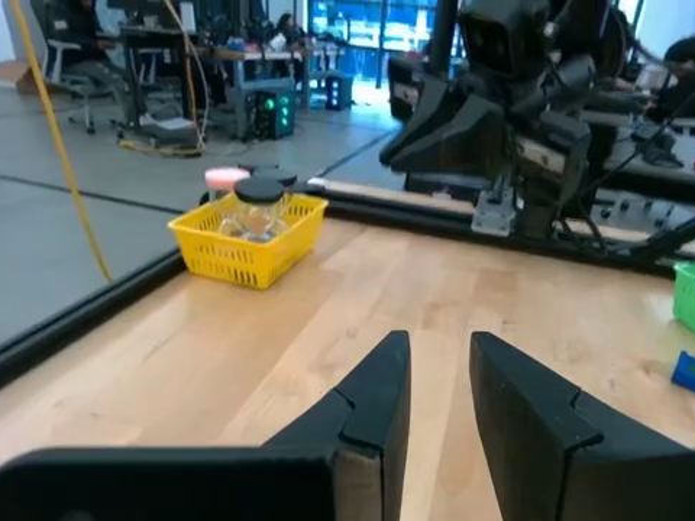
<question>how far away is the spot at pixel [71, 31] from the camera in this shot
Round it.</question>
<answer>4.1 meters</answer>
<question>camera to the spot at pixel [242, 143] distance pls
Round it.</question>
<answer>4.3 meters</answer>
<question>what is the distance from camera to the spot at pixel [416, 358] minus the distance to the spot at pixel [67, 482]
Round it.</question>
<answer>0.4 meters</answer>
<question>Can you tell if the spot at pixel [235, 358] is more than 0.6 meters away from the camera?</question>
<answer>no</answer>
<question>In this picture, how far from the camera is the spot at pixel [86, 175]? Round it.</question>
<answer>3.5 meters</answer>
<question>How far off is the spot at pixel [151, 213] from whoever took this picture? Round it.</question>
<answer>2.9 meters</answer>
